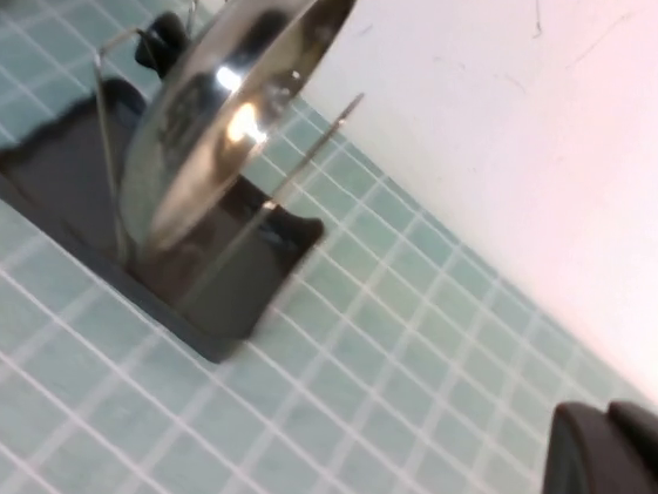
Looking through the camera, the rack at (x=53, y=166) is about 477mm away.
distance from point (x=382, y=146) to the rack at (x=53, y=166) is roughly 283mm
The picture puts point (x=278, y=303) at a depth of 504mm.
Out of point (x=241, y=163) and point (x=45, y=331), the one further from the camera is point (x=241, y=163).
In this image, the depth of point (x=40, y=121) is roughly 492mm.
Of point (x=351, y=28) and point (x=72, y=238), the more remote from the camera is point (x=351, y=28).
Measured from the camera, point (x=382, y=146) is 635mm away.
